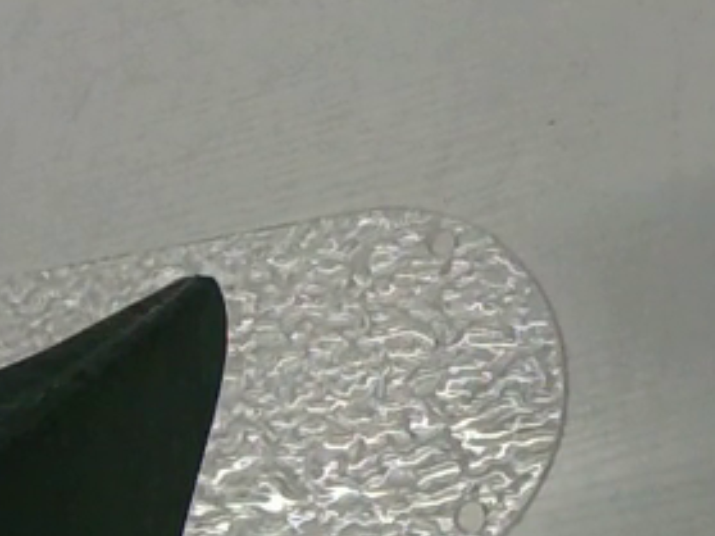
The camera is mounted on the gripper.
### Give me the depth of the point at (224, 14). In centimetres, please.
I'd estimate 37.7 centimetres.

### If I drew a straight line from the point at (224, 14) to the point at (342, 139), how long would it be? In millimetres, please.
Around 73 millimetres.

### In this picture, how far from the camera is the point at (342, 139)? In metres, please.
Its depth is about 0.346 metres.

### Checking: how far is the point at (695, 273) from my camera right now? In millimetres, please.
Looks like 292 millimetres.

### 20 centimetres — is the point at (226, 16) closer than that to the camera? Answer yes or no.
No

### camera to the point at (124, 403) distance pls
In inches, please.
That's 4.7 inches.

